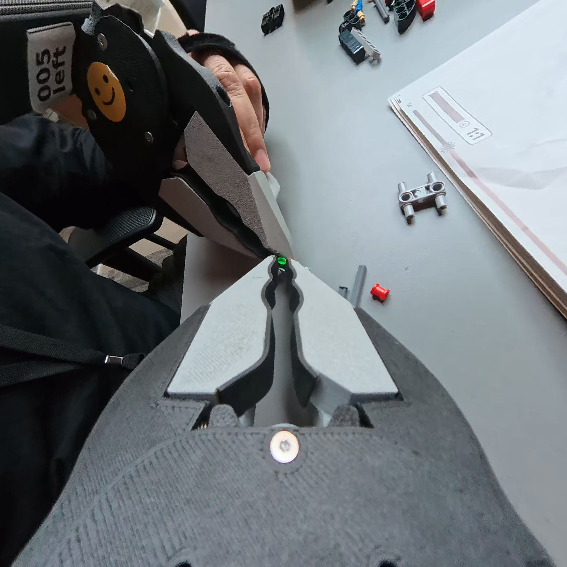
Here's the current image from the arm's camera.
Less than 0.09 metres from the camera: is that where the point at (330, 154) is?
No

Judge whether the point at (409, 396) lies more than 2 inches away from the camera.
Yes

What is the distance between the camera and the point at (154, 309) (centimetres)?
Roughly 33.0 centimetres

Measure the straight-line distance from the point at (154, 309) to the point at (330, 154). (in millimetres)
Roughly 294 millimetres

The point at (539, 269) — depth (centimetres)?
Roughly 10.3 centimetres

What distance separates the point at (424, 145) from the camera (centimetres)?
Roughly 15.1 centimetres

